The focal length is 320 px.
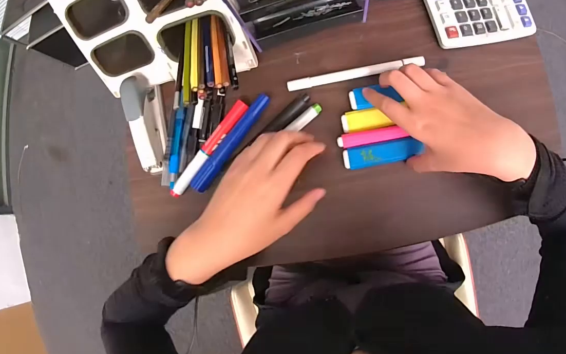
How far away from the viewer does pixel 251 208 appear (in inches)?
10.48

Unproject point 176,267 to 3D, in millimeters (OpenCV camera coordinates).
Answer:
(-100, 88, 281)

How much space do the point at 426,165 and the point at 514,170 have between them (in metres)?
0.092

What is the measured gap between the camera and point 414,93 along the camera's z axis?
0.269m

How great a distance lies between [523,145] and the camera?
0.691 feet

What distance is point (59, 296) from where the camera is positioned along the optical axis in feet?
4.776

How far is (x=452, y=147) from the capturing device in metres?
0.244

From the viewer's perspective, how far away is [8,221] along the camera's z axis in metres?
1.486

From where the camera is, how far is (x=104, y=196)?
4.238ft

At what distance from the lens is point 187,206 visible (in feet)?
1.296

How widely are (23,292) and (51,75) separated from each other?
1451mm

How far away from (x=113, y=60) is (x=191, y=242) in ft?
0.878

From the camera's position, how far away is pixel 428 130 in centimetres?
26.0

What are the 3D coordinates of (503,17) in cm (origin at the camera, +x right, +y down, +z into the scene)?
(28.4, -18.9, 28.9)

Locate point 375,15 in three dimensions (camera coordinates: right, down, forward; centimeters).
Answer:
(11.6, -19.6, 34.0)
